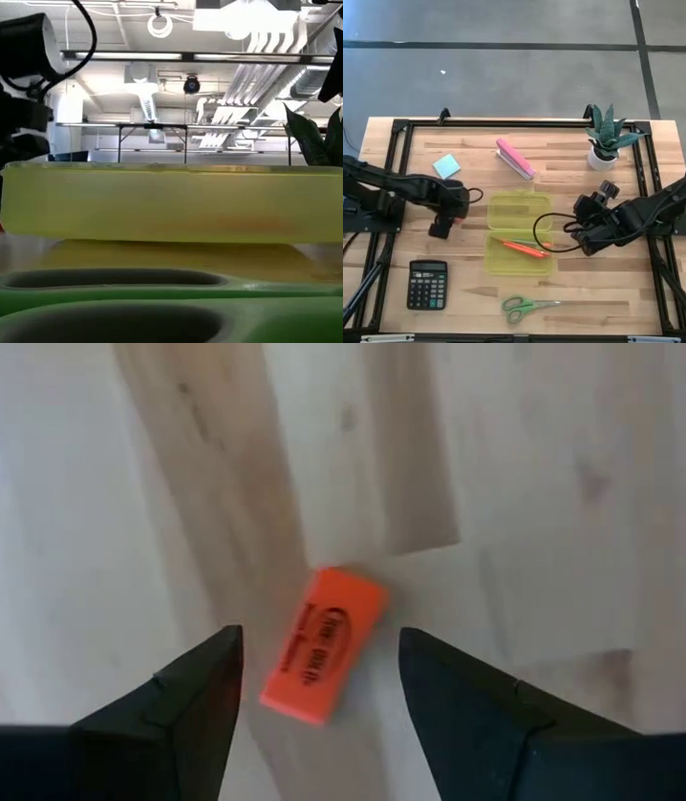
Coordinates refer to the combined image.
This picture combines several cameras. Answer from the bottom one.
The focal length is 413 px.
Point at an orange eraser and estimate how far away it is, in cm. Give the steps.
Location: (324, 646)
Opposite edges: (294, 717), (356, 573)
Size in pixels = √((356 - 294)² + (717 - 573)²) = 157 px
Physical size ≈ 4.7 cm
Distance from the camera = focal length · physical size / size in pixels = 413 · 4.7 / 157 = 12.4 cm
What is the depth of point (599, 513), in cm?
11.4
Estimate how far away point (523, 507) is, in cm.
11.5
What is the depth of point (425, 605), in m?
0.122
